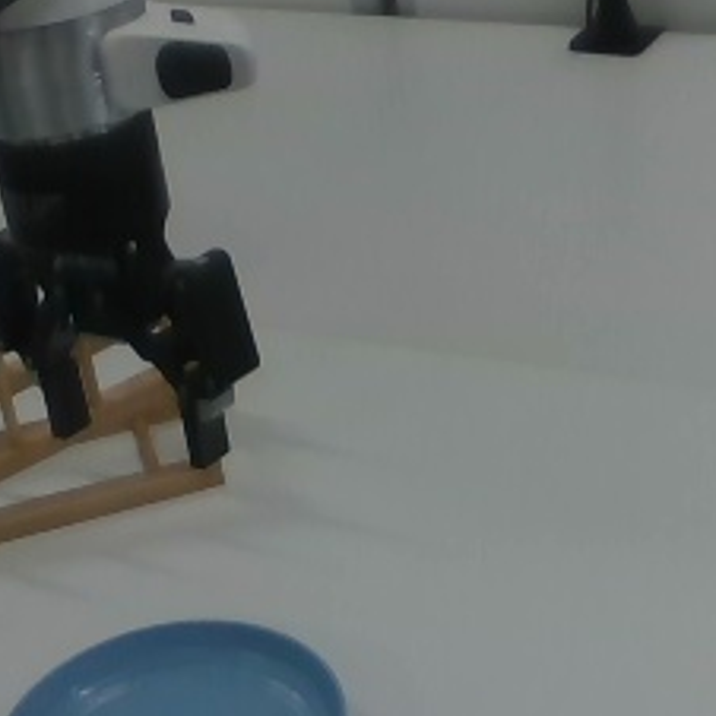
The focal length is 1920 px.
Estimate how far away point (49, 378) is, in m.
0.932
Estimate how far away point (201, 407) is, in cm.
87.7
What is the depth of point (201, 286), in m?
0.841
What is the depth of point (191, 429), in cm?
88.2
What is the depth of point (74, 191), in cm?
83.3
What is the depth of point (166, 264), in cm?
85.8
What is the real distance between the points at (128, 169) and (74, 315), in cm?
8.8
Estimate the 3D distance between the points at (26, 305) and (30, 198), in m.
0.114
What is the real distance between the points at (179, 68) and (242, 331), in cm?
12.0
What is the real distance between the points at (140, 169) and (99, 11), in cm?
7.5
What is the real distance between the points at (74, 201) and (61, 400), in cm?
13.8
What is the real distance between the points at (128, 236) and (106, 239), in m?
0.010
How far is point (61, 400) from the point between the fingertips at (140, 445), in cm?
4.8
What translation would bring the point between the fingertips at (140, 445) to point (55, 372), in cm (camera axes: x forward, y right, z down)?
0.7, -4.2, -3.5
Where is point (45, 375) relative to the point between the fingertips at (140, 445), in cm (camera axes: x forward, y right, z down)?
0.4, -4.6, -3.4
